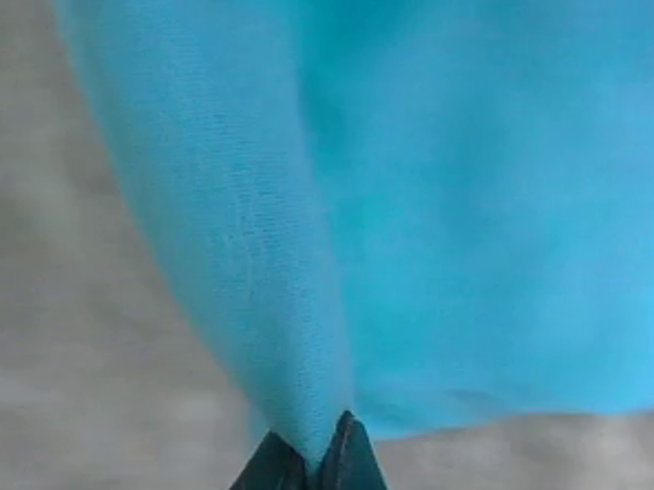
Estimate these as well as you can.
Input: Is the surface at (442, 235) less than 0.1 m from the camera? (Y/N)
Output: N
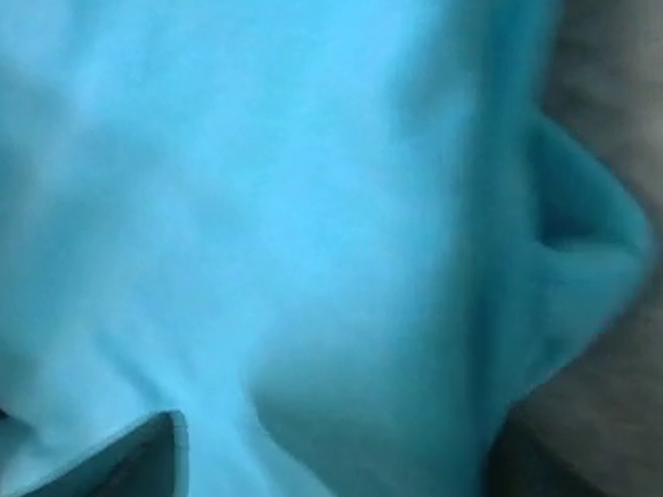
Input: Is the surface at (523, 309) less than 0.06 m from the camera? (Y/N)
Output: N
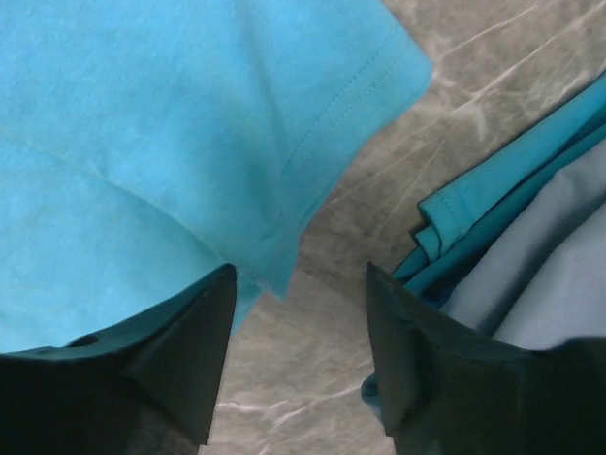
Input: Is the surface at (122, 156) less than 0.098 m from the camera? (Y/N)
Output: N
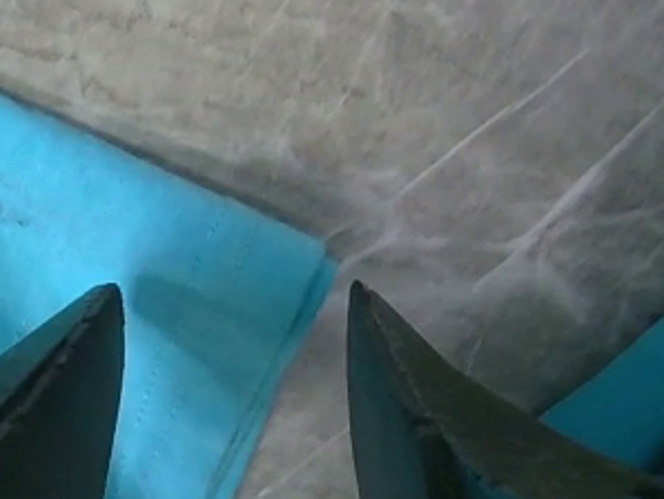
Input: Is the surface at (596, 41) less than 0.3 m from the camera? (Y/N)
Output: Y
